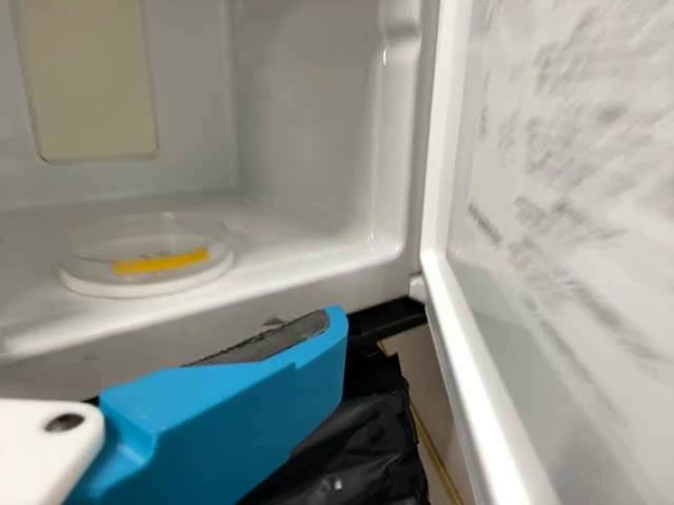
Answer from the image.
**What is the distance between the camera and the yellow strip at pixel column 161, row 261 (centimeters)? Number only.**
30.2

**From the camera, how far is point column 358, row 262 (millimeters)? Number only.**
321

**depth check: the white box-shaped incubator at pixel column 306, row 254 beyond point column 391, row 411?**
Yes

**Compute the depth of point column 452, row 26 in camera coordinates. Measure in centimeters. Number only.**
26.9

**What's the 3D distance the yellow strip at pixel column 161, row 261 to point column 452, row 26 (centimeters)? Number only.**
22.3

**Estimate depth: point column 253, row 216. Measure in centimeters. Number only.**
43.3

